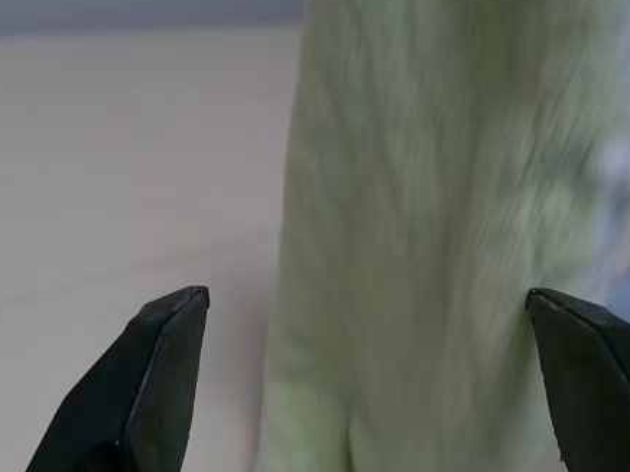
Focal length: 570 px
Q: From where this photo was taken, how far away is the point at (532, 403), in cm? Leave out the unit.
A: 13.6
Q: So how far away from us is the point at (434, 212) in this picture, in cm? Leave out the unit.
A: 14.7
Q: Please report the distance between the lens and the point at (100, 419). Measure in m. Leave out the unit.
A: 0.075
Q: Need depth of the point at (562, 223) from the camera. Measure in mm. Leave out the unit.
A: 124
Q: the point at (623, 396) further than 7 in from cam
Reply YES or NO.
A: NO
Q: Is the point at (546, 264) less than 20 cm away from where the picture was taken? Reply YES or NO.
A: YES
